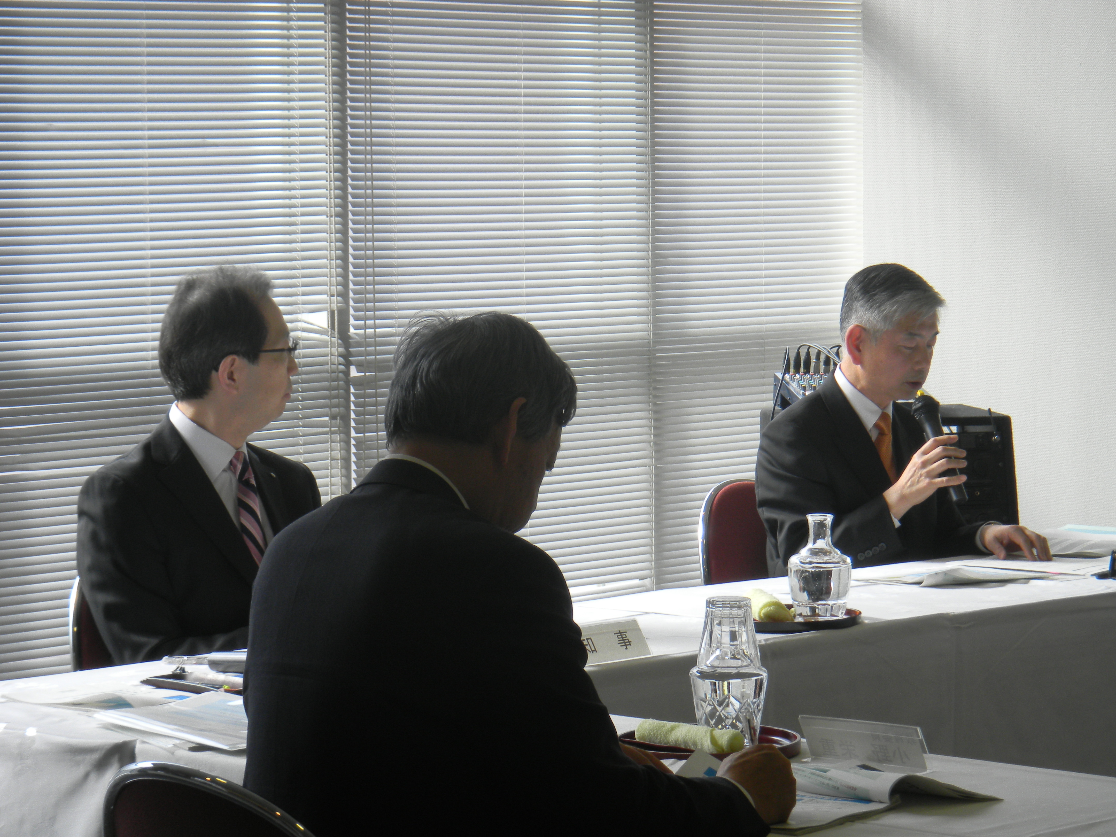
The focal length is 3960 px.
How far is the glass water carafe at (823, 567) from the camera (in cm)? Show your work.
Endpoints: (818, 513), (818, 620)
Real size ≈ 17.0 cm
Size in pixels = 620 - 513 = 107 px
Distance from the camera = focal length · real size / size in pixels = 3960 · 17.0 / 107 = 629.2 cm
